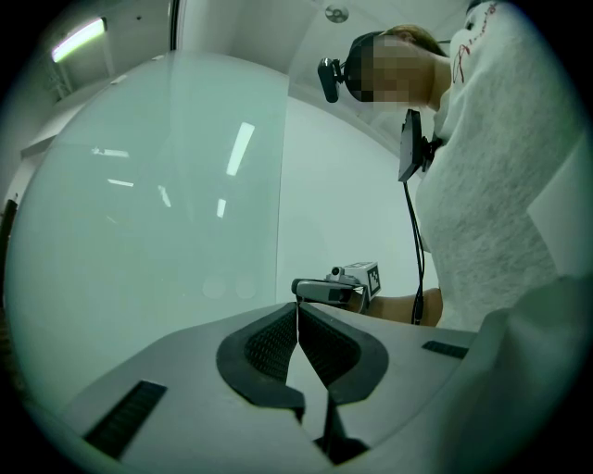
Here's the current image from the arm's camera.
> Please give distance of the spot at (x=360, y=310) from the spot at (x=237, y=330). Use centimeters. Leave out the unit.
23.0
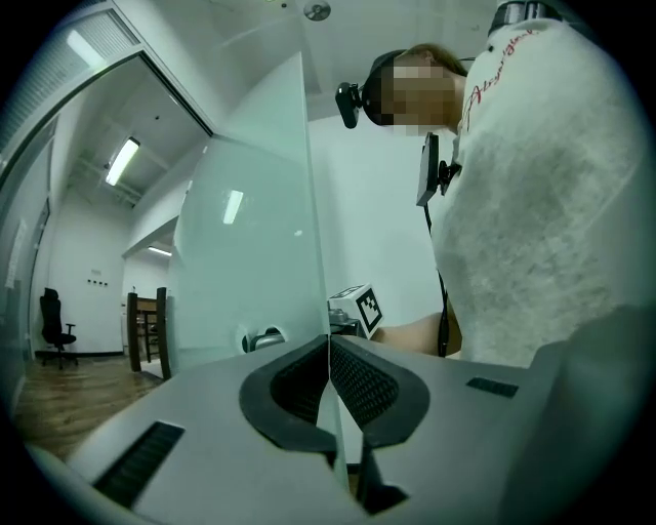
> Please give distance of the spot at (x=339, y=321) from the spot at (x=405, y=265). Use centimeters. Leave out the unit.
64.7
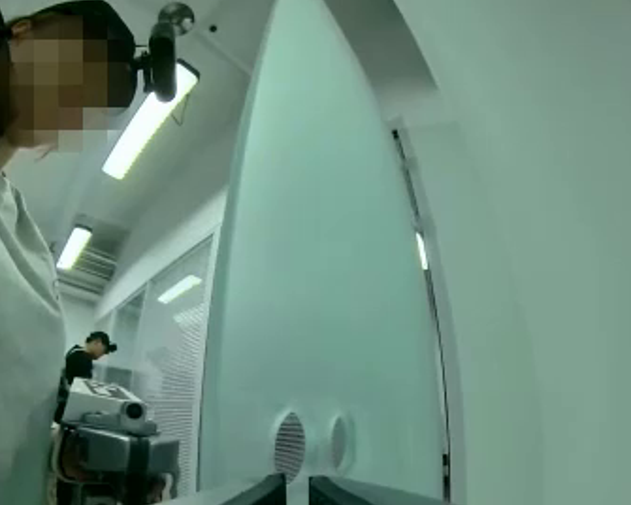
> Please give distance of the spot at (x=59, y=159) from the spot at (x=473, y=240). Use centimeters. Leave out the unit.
388.5
